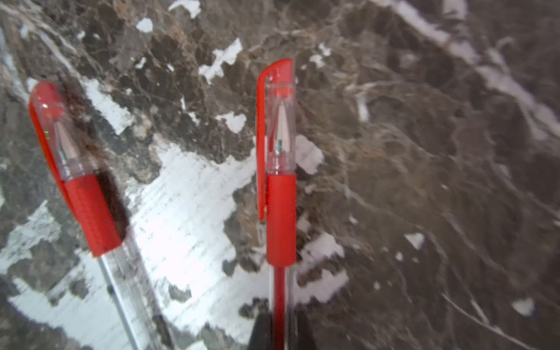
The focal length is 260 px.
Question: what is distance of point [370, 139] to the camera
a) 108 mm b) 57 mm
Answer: a)

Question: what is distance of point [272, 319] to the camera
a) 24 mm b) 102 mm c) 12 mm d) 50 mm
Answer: b)

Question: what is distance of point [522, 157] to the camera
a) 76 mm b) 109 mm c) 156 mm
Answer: b)

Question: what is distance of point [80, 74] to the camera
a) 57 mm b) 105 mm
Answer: b)

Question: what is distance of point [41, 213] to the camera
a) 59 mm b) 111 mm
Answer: b)

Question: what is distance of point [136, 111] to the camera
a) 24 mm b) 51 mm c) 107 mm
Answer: c)

